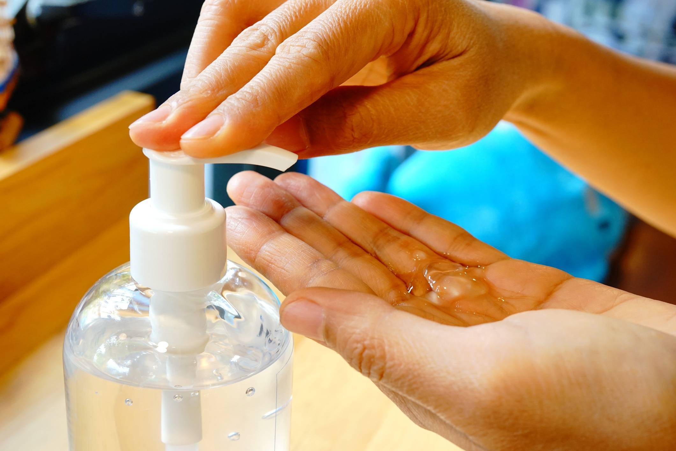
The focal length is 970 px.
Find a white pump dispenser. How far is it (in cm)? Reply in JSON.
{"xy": [186, 220], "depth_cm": 30.2}
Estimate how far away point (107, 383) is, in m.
0.331
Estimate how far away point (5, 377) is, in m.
0.416
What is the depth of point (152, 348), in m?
0.325
